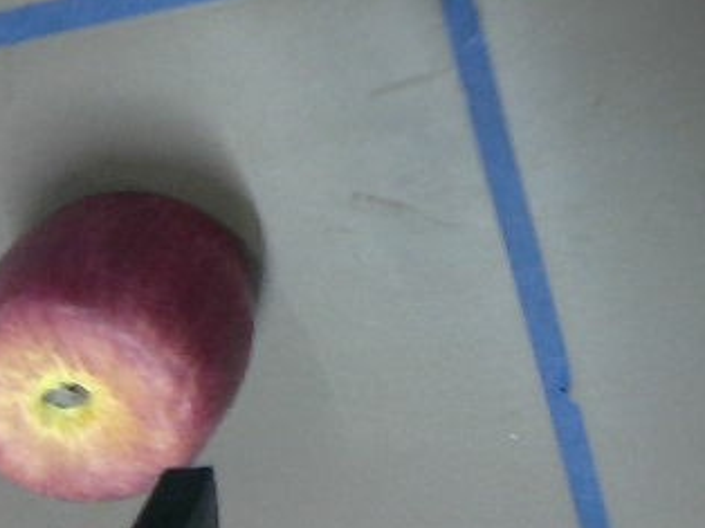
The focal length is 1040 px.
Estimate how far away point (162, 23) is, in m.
0.26
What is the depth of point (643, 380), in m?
0.29
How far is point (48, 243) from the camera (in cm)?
26.4
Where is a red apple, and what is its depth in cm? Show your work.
Location: (106, 342)
Edge pixels: (34, 491), (178, 202)
Size in pixels = sqrt((178 - 34)^2 + (491 - 202)^2) = 323 px
True size: about 8.1 cm
Distance = focal length * true size / size in pixels = 1040 * 8.1 / 323 = 26.1 cm
